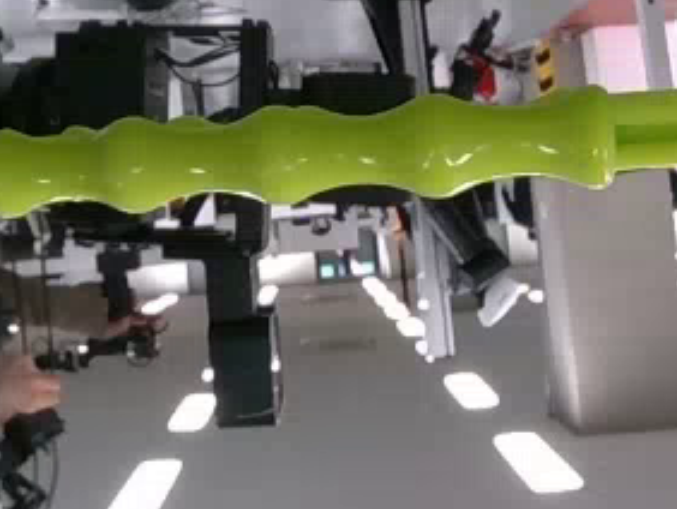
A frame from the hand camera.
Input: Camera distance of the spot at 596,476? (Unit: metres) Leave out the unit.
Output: 4.785
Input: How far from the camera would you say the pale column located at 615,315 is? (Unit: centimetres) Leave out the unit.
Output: 570.4
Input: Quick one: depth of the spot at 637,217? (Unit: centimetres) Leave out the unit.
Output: 577.2
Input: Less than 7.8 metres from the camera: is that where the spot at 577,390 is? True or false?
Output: True.
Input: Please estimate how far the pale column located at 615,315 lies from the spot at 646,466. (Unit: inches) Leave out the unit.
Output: 43.9
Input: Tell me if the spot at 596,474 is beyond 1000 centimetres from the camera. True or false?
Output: False.
